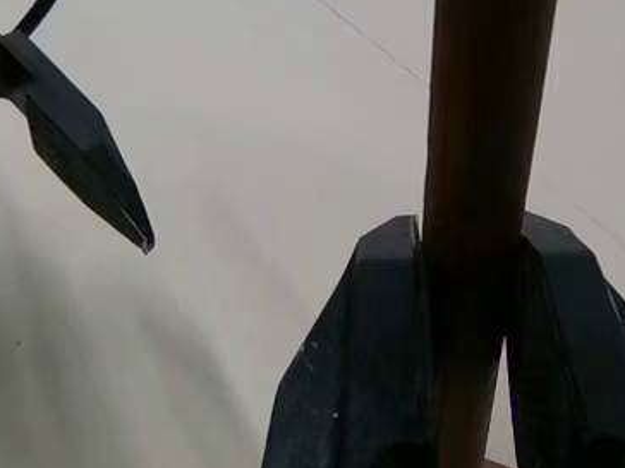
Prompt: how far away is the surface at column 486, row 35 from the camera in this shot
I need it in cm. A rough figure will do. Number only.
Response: 7

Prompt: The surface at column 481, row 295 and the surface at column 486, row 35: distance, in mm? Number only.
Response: 32

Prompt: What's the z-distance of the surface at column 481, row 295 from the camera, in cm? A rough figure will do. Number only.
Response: 8

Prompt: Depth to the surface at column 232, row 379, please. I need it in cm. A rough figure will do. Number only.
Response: 27

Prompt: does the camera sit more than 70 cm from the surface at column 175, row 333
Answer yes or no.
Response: No

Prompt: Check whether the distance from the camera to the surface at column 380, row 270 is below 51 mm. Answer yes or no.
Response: No

